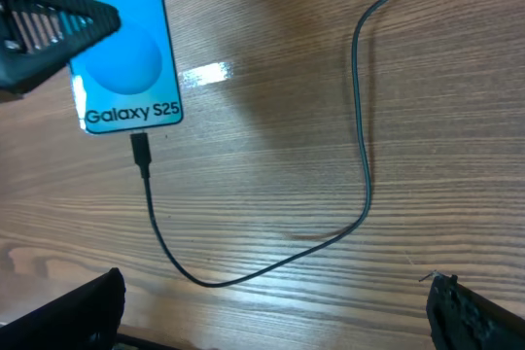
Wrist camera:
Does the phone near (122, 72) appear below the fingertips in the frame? no
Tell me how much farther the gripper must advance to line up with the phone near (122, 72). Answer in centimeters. 15.4 centimeters
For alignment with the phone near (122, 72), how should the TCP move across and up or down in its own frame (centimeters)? 10.7 centimeters to the left; 4.5 centimeters up
